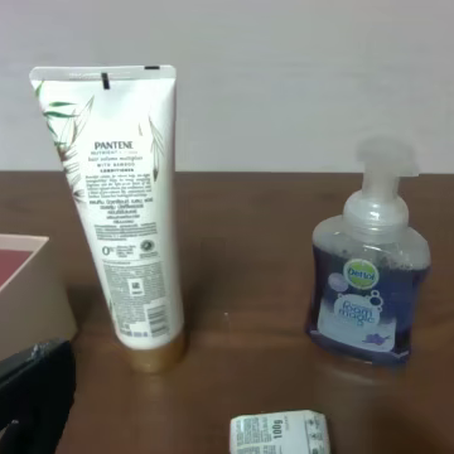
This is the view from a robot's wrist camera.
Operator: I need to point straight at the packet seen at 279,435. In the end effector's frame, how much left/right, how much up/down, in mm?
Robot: Right by 6 millimeters and down by 131 millimeters.
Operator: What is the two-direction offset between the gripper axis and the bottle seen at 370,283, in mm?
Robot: Right by 68 millimeters and down by 80 millimeters.
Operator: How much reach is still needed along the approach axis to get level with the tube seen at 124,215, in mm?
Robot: 151 millimeters.
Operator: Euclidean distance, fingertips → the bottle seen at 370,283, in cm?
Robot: 19.5 centimeters.
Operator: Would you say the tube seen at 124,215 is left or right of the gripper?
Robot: Left.
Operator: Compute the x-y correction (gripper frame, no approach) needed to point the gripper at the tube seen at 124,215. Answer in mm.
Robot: Left by 86 millimeters and down by 24 millimeters.
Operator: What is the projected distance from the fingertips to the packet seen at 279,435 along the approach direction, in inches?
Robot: 3.4 inches.
